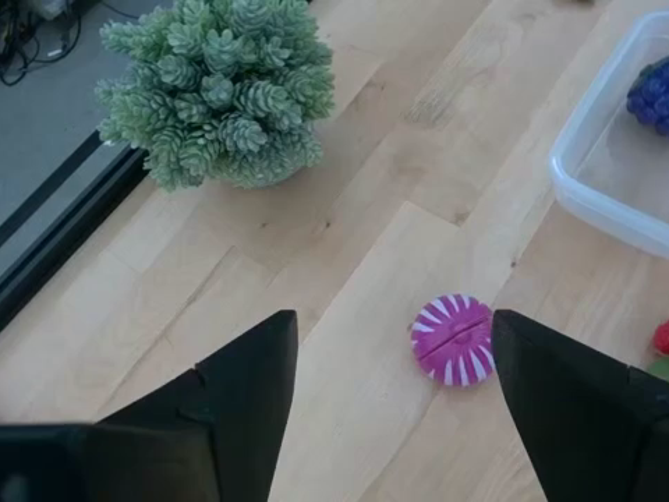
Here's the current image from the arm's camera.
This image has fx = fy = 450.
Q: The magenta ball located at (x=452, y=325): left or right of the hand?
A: right
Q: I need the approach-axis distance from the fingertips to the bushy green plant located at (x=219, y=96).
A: 169 millimeters
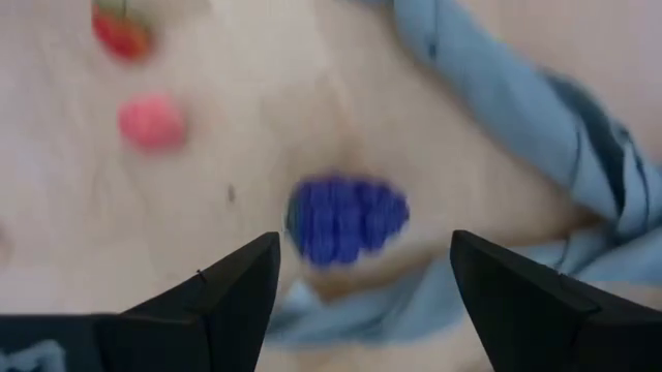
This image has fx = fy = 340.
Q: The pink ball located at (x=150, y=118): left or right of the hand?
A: left
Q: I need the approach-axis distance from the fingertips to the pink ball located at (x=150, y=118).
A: 63 millimeters
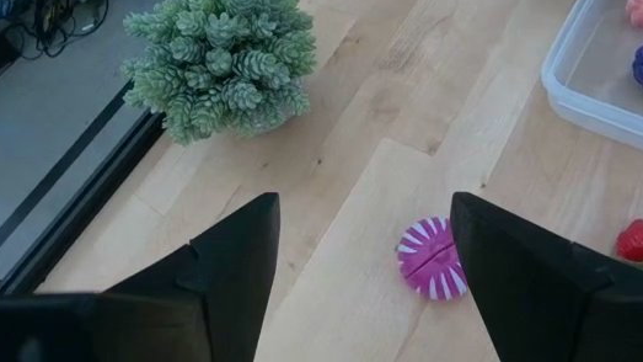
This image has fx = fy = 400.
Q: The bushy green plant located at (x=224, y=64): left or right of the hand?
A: left
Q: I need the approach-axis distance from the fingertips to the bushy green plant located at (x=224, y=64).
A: 175 millimeters
